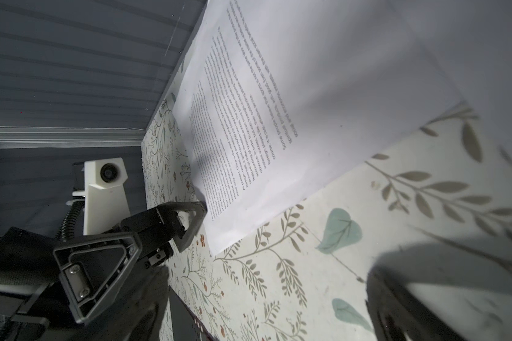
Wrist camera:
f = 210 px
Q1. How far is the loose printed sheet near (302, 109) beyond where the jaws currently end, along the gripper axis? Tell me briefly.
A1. It's 60 millimetres.

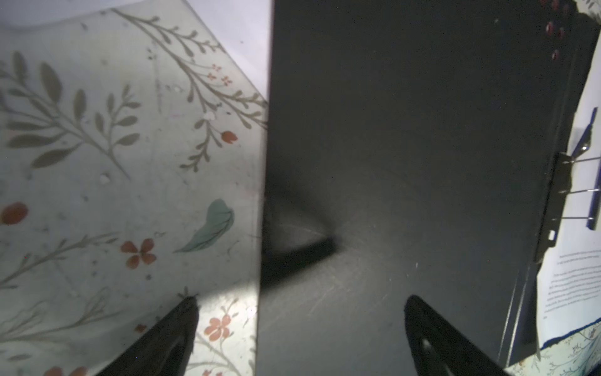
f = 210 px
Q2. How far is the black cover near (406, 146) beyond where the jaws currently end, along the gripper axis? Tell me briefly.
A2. It's 57 millimetres.

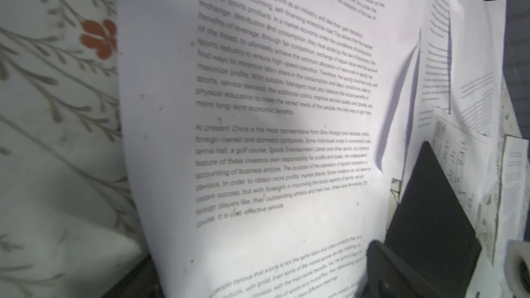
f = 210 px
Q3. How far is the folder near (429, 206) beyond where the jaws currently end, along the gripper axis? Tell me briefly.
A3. It's 116 millimetres.

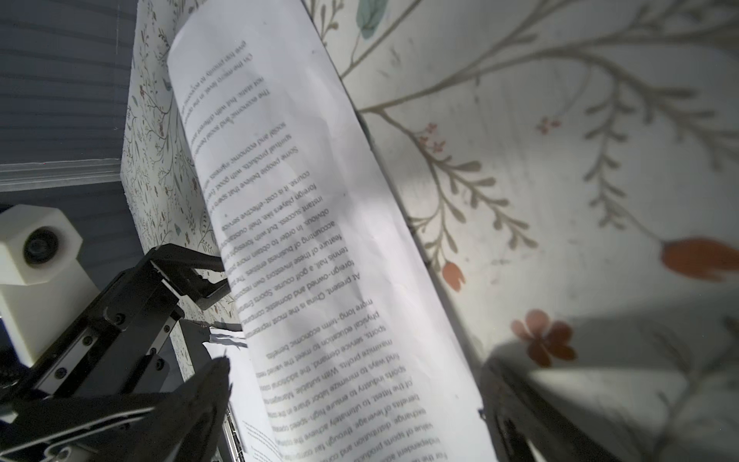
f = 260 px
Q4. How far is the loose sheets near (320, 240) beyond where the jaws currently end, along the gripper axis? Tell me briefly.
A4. It's 43 millimetres.

